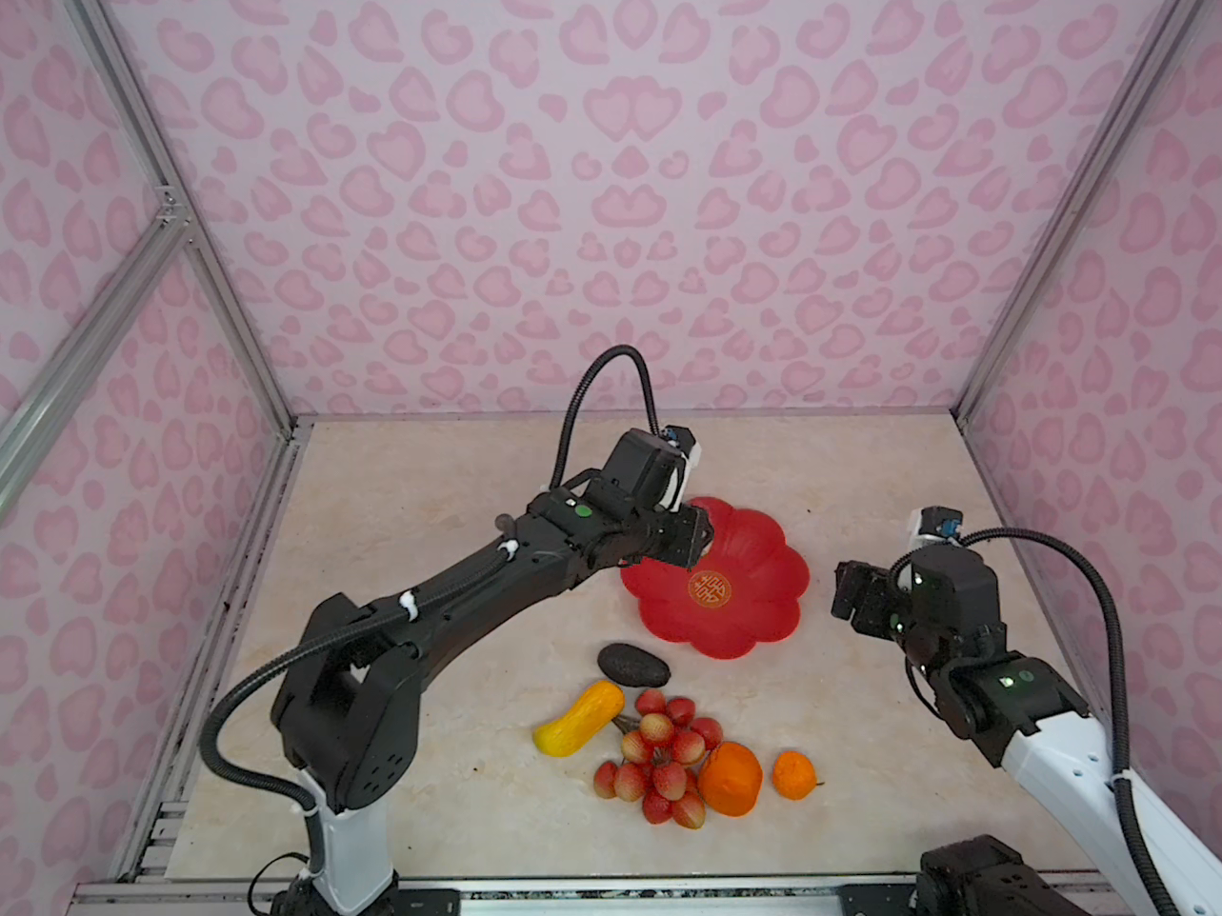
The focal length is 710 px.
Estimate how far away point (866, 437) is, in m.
1.208
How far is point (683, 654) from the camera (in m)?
0.938
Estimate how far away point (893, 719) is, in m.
0.898
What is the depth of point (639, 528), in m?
0.709
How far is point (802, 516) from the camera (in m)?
1.102
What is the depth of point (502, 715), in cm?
90.2
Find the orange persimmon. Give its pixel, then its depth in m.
(731, 775), 0.792 m
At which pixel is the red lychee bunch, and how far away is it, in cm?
(667, 746), 79.6 cm
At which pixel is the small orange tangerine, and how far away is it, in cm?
(793, 772), 81.1 cm
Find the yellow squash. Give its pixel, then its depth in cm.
(558, 736), 84.1 cm
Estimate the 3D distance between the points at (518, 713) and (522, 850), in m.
0.159
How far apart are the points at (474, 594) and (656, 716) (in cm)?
35.8
